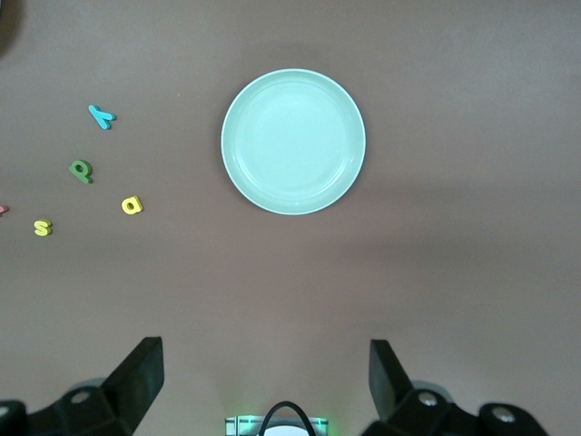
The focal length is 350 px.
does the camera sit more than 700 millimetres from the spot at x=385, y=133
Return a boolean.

False

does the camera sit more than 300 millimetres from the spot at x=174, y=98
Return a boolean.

True

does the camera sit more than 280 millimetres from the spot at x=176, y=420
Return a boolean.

True

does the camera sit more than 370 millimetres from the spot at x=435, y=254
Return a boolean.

True

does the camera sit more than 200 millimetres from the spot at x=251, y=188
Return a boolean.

True

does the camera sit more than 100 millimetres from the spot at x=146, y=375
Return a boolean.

True

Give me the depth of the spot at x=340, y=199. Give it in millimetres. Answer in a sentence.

The range from the camera to the spot at x=340, y=199 is 535 millimetres.

